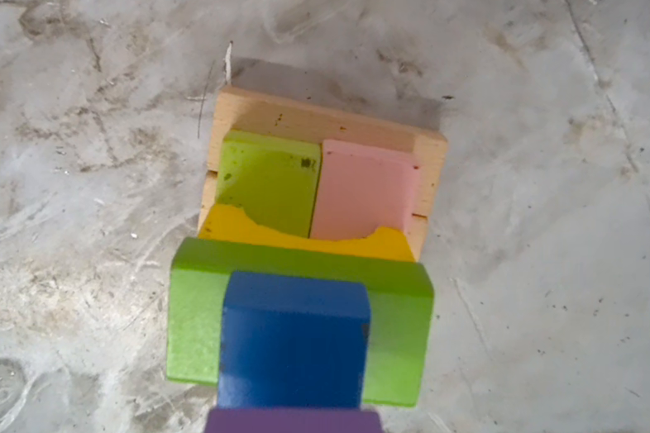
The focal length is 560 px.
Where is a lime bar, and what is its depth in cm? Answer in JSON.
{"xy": [268, 183], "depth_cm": 16.4}
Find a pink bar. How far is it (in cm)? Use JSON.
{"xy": [366, 187], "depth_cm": 16.4}
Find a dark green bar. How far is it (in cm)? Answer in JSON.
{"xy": [195, 321], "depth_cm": 12.6}
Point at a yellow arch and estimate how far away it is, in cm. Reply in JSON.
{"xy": [241, 227], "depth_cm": 15.1}
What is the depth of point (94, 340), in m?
0.213
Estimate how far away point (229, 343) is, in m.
0.111
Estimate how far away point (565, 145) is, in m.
0.189
